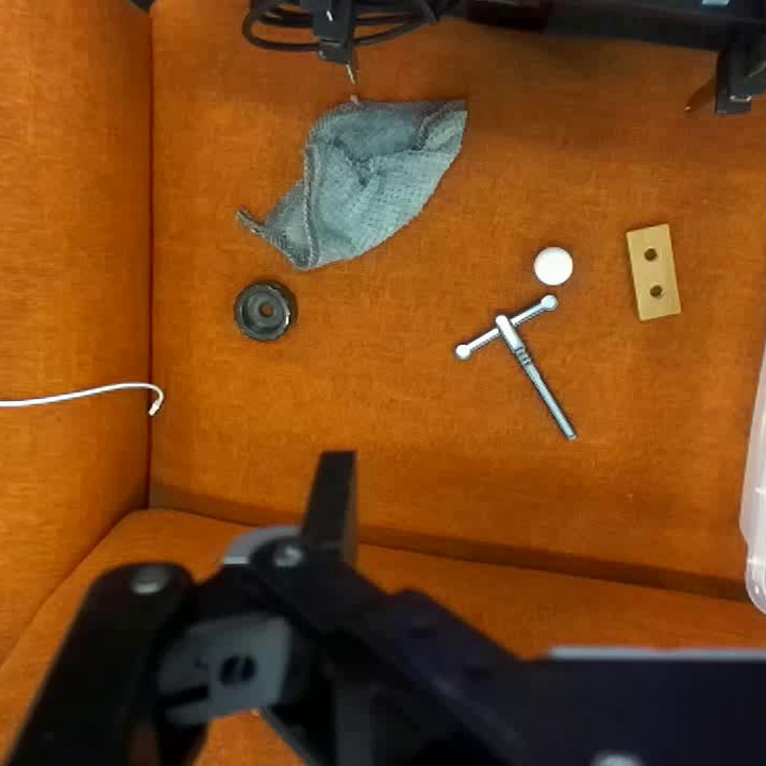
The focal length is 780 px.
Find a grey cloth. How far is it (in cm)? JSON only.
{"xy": [383, 147], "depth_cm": 75.5}
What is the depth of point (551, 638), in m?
0.74
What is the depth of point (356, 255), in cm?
79.2
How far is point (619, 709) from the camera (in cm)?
8.2
